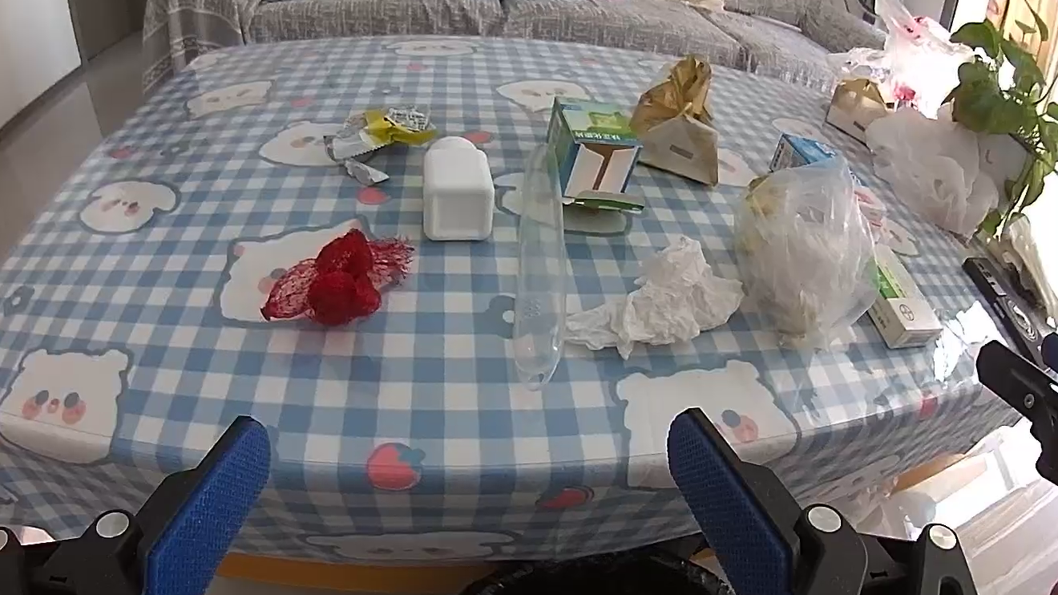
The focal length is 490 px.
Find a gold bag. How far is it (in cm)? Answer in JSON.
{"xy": [681, 113], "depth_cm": 33.6}
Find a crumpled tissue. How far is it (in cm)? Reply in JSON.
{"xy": [665, 301], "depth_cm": 23.4}
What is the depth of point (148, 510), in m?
0.068
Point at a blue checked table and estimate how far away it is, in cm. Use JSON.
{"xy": [393, 394], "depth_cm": 22.1}
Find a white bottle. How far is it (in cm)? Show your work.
Position in the image: (458, 193)
Edges: (421, 188), (494, 188)
Apparent span = 494 - 421 = 73 px
True span: about 4.1 cm
Depth = focal length * true span / apparent span = 490 * 4.1 / 73 = 27.5 cm
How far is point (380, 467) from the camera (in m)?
0.194
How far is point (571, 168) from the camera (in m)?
0.323
